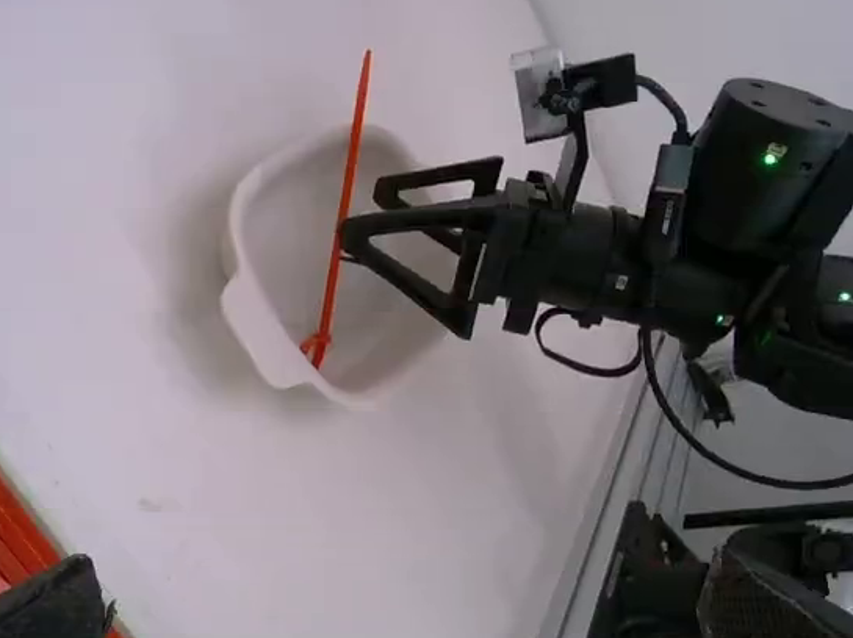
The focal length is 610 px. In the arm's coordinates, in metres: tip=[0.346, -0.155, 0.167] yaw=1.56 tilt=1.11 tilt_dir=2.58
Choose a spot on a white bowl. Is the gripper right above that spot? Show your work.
White bowl: pixel (284, 208)
Spot straight below the gripper: (8, 610)
Offset right in the picture ≈ 0.098 m
Offset up in the picture ≈ 0.231 m
Picture right, in the arm's axes = (cos(yaw), sin(yaw)) = (cos(1.56), sin(1.56)) = (0.011, 1.000)
Picture up, in the arm's axes = (-sin(yaw), cos(yaw)) = (-1.000, 0.011)
Move = offset right * picture right + offset up * picture up = 0.098 * (0.011, 1.000) + 0.231 * (-1.000, 0.011) = (-0.230, 0.101) m
New position = tip + move = (0.346, -0.155) + (-0.230, 0.101) = (0.116, -0.054) m
Length of the move = sqrt((-0.230)^2 + 0.101^2) = 0.251 m
Lined up (within 0.02 m)? 0.251 >= 0.02, so no
